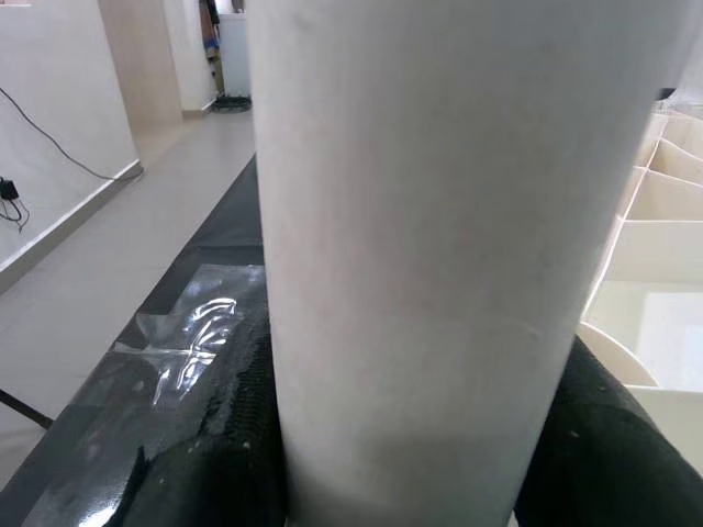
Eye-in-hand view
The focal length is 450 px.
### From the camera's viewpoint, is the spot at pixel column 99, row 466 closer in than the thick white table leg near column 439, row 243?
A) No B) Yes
A)

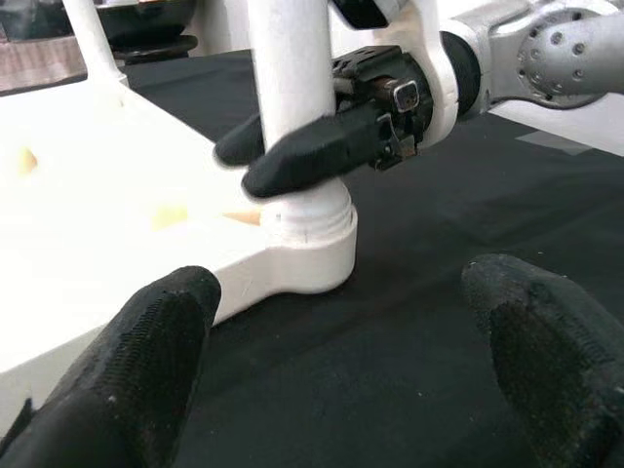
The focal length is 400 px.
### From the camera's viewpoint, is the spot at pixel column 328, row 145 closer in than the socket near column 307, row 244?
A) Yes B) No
A)

